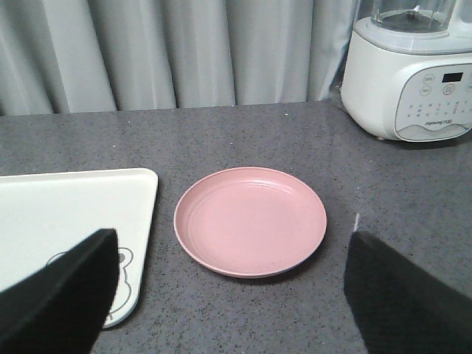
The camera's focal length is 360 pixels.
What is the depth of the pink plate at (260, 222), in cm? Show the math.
True size ≈ 19.6 cm
Endpoints: (174, 222), (326, 222)
Apparent size = 326 - 174 = 152 px
Depth = focal length · true size / apparent size = 360 · 19.6 / 152 = 46.4 cm
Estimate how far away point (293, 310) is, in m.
0.399
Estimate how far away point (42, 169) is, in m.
0.621
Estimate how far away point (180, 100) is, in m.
0.798
